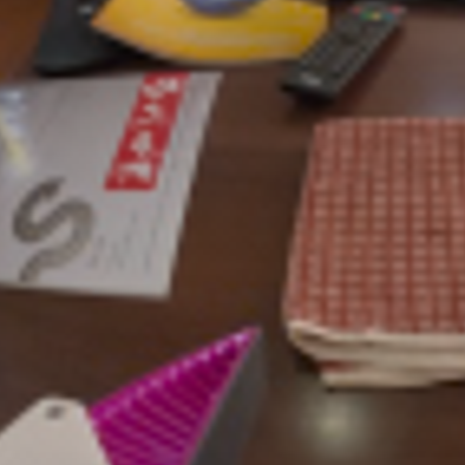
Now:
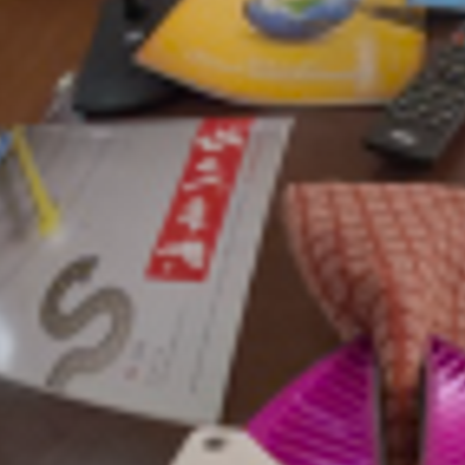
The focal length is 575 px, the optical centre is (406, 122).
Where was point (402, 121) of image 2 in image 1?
[309, 67]
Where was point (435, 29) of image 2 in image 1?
[336, 5]
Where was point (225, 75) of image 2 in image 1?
[165, 40]
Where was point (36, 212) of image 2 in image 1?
[3, 150]
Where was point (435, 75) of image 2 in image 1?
[336, 37]
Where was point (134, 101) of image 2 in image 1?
[83, 62]
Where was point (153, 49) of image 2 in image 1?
[104, 18]
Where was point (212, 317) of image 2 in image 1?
[160, 215]
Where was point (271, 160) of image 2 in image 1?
[203, 103]
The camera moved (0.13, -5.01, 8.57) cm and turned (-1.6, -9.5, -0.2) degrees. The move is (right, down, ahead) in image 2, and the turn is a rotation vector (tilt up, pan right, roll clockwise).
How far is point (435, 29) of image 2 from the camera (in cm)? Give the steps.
Match in image 1: (336, 5)
Lens distortion: small
Corrected for the turn = (336, 5) rotated by (1.6, 9.5, 0.2) degrees = (432, -11)
Parallax in y = -11 - 29 = -40 px
Pixels from centre = -11 - 122 = -133 px
Depth = (focal length * move down - pixels from centre * move ahead) / parallax = (575 * (-5.01) - (-133) * 8.57) / (-40) = (-2880.75 - (-1139.81)) / (-40) = -1740.94 / (-40) = 43.5 cm
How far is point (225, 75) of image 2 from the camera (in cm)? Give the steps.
Match in image 1: (165, 40)
Lens distortion: too large to triangulate
Depth by eye ~ 39.9 cm
